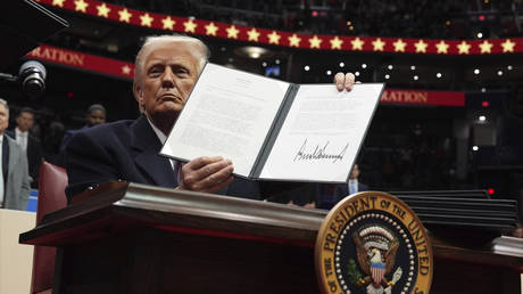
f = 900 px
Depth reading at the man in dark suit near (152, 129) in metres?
2.57 meters
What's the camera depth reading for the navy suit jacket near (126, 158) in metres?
2.36 meters
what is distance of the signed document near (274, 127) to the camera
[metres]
2.06 meters
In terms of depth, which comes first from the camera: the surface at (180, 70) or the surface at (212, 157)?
The surface at (212, 157)
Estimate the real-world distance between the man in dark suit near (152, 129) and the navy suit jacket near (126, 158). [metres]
0.22 meters
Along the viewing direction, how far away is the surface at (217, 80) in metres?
2.07 meters
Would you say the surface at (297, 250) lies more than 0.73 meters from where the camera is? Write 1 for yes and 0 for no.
1
